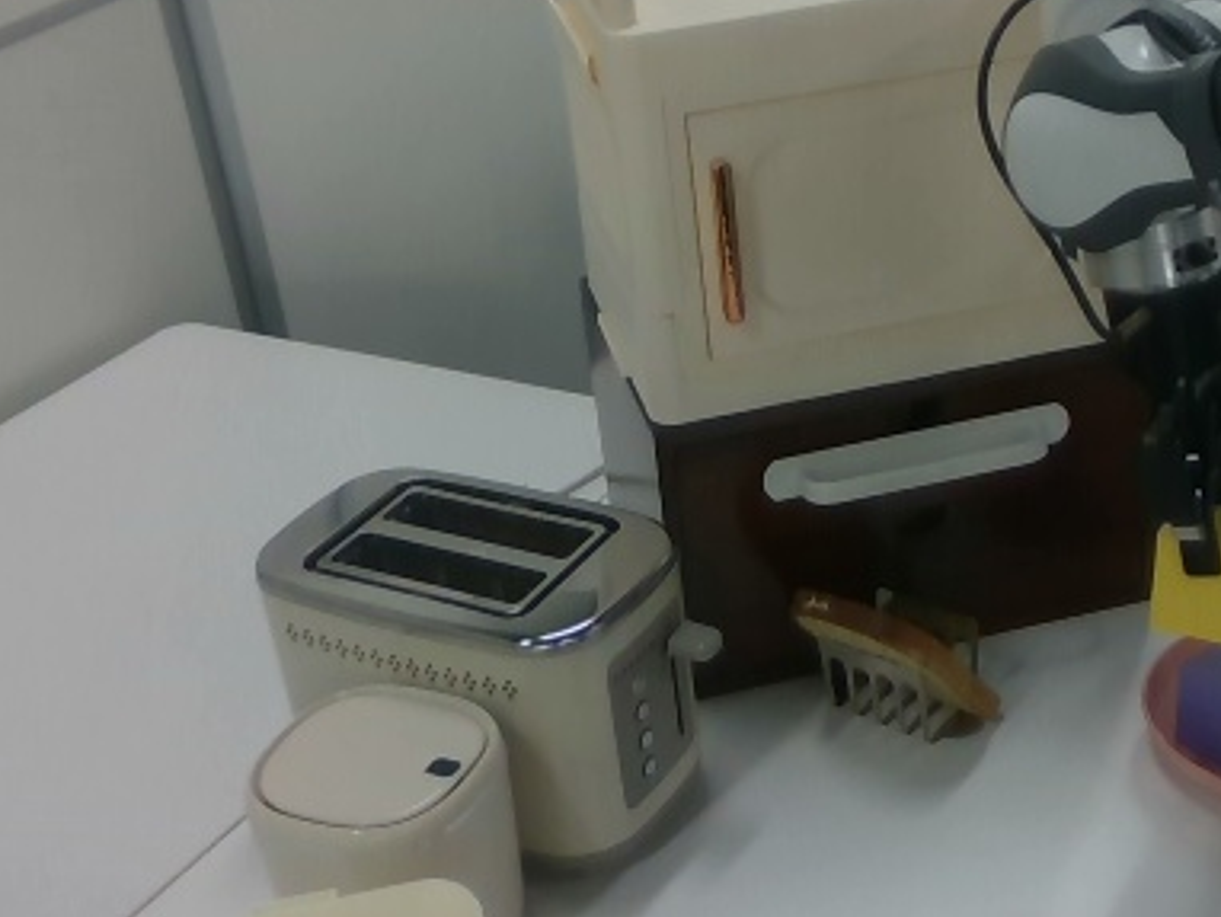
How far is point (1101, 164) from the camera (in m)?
0.904
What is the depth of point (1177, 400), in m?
1.083
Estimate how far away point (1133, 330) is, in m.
1.082
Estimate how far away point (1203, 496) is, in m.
1.105
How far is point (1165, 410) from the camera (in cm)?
108.9
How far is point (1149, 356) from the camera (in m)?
1.083
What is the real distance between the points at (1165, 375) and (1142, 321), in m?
0.033
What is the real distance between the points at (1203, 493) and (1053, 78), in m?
0.290
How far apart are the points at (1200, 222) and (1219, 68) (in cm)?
21.2
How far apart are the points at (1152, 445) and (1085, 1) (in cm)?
24.0
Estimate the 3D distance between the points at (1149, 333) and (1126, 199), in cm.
18.0
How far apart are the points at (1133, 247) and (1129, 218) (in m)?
0.136
